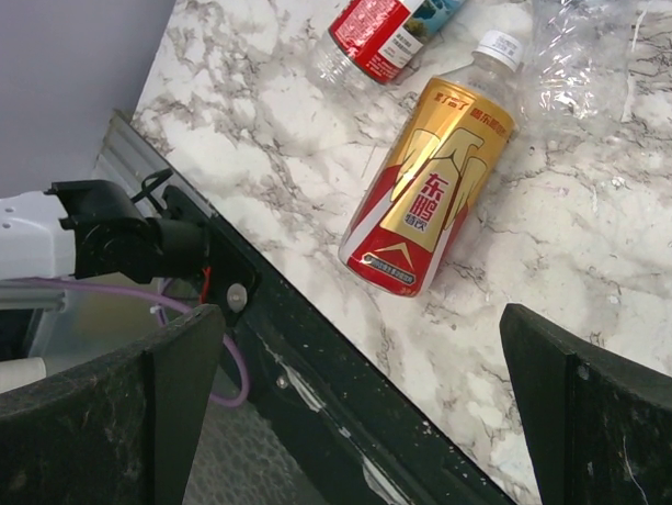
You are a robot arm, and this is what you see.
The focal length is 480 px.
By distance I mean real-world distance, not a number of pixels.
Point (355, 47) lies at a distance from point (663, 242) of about 0.25 m.
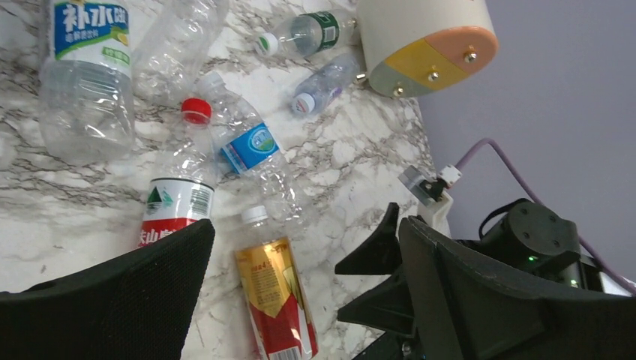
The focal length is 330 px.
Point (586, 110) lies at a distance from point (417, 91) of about 0.37 m.
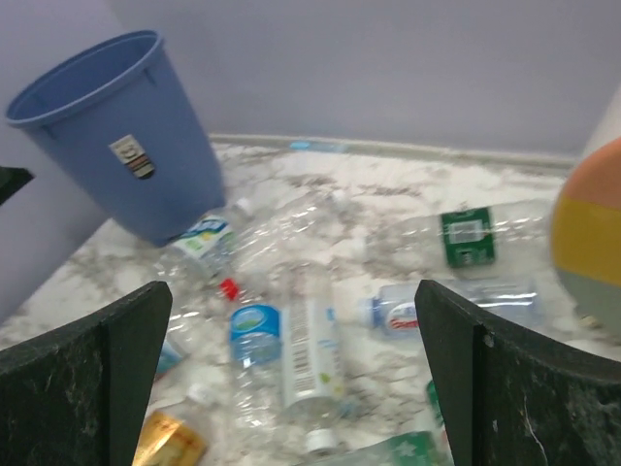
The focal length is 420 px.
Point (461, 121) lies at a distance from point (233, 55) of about 0.42 m.
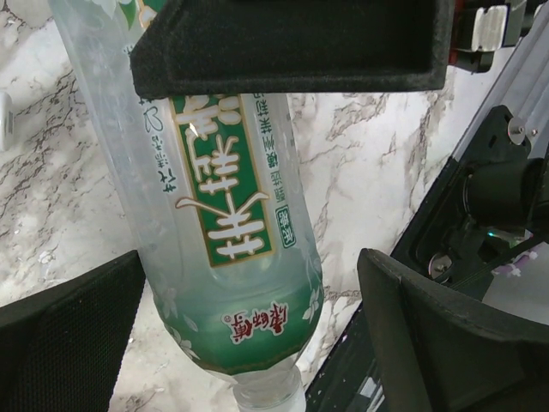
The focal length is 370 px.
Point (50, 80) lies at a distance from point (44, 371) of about 0.20 m.
